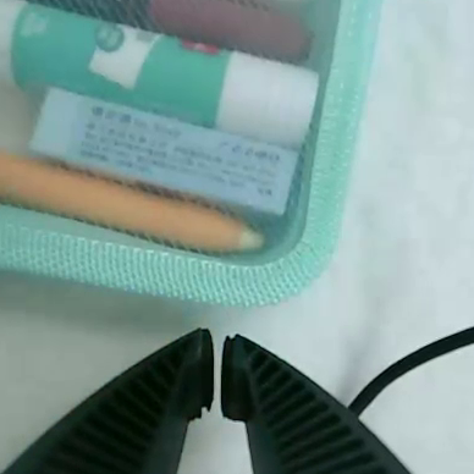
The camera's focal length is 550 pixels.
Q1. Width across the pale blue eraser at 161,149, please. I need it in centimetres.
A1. My estimate is 2.1 cm.

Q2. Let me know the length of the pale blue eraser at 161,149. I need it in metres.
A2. Around 0.075 m long.

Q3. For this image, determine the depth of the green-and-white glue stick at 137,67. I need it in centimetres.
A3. About 15.6 cm.

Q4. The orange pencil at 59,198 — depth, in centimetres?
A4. About 15.4 cm.

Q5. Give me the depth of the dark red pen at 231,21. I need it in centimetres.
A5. The dark red pen at 231,21 sits about 17.2 cm away.

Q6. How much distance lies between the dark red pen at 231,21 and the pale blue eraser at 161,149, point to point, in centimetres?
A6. 4.8 cm

